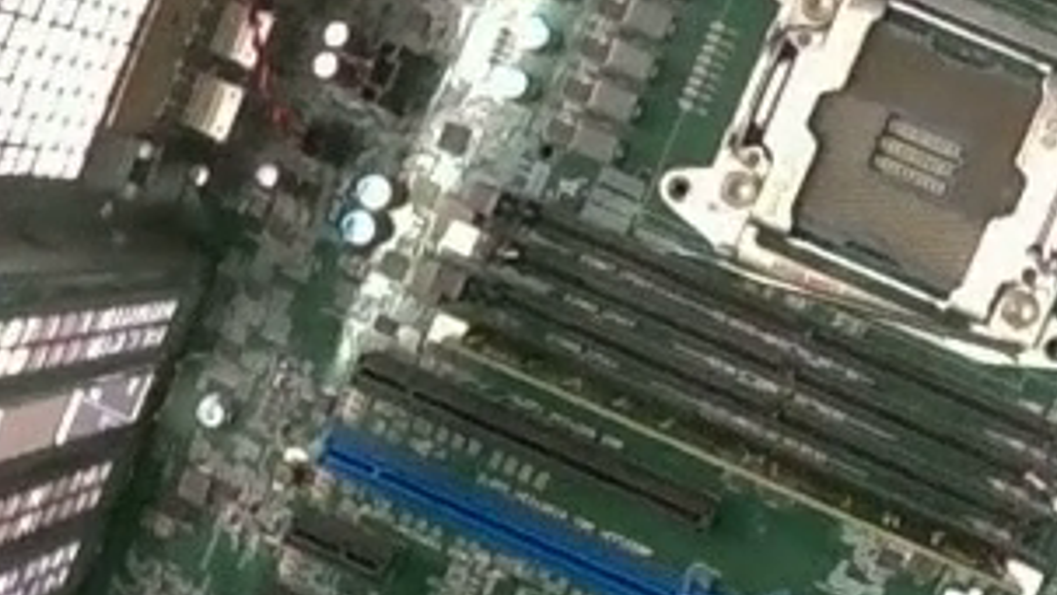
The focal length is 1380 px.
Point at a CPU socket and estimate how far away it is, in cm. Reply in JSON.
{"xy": [911, 169], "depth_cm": 31.9}
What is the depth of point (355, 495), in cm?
32.9
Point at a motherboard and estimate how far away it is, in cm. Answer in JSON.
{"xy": [785, 197], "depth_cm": 31.7}
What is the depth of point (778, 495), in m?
0.321
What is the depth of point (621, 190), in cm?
32.5
